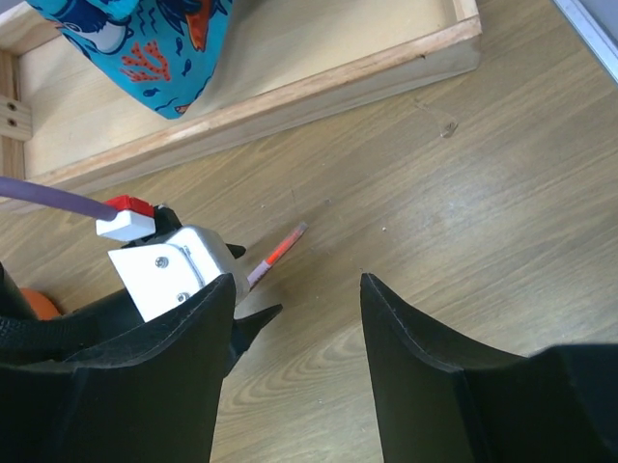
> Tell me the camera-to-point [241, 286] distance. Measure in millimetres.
193
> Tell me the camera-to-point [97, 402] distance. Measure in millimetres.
54
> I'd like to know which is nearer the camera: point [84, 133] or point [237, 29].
point [237, 29]
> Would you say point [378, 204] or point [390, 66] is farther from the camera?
point [378, 204]
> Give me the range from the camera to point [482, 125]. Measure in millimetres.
321
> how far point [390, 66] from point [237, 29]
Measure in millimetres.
198
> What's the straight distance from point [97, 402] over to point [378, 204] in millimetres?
309
